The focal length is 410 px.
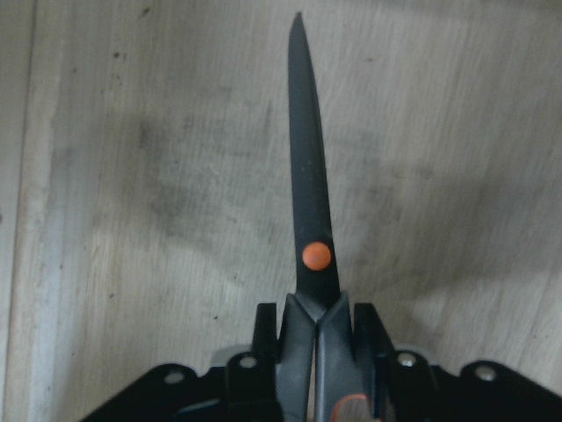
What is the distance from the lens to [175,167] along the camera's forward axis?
164 millimetres

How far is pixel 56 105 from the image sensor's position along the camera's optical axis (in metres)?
0.133

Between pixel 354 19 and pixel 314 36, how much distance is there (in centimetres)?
1.6

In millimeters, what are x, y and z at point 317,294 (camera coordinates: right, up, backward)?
(11, -29, -141)

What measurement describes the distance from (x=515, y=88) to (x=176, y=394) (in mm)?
162

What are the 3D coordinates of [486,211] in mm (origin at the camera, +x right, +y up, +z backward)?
(84, -1, -168)

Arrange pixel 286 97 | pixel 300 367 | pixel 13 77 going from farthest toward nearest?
pixel 286 97 → pixel 300 367 → pixel 13 77

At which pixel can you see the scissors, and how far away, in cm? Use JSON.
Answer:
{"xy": [310, 192], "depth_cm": 14.3}

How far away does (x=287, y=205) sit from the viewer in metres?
0.167

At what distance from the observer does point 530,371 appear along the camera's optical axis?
7.09 inches

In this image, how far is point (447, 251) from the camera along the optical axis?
0.557 feet

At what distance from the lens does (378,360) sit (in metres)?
0.120

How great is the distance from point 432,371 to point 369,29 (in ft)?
0.399

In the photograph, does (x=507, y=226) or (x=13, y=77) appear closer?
(x=13, y=77)

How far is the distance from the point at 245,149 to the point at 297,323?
70 mm

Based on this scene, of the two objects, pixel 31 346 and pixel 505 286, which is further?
pixel 505 286

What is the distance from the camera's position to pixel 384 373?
0.371 ft

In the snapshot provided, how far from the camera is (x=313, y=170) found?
0.143 meters
